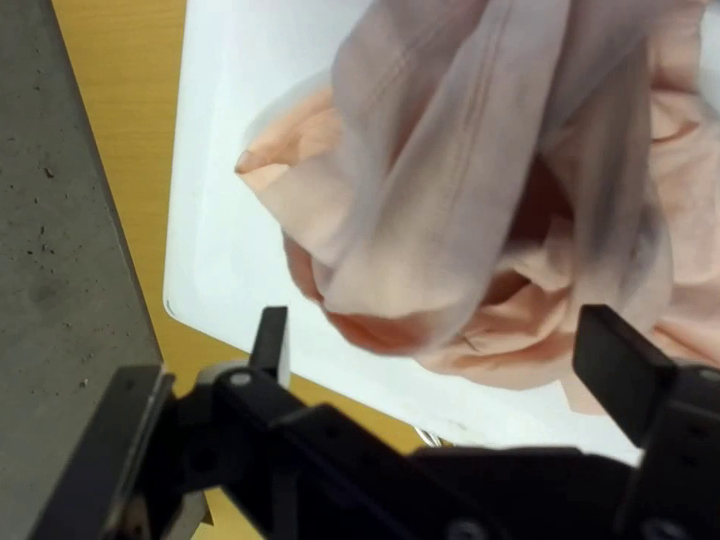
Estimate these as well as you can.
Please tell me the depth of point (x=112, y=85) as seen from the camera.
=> 479 mm
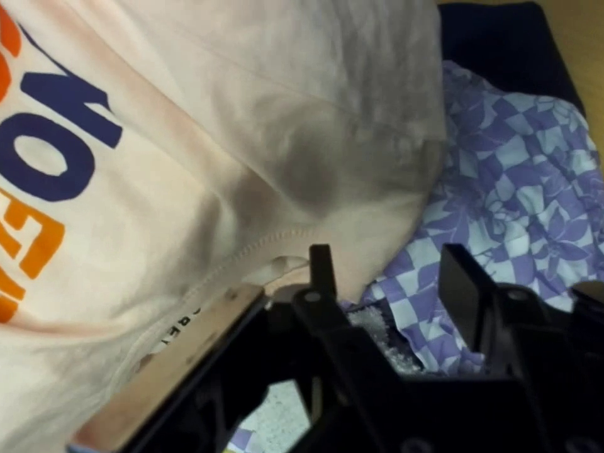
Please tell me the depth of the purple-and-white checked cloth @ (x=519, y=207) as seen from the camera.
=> 237 mm
